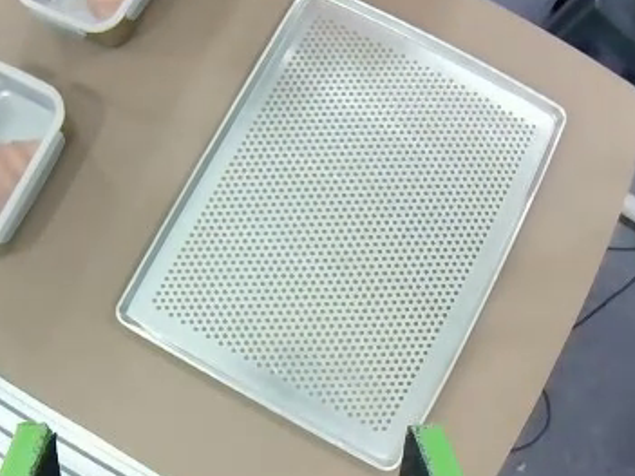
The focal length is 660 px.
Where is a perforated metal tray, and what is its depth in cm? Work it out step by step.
Location: (350, 214)
Opposite edges: (211, 143), (487, 298)
Size in pixels = √((487 − 211)² + (298 − 143)²) = 317 px
True size ≈ 31.1 cm
Depth = focal length × true size ÷ size in pixels = 660 × 31.1 ÷ 317 = 64.8 cm
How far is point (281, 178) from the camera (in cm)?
63.8
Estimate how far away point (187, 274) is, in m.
0.631
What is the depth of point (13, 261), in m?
0.651
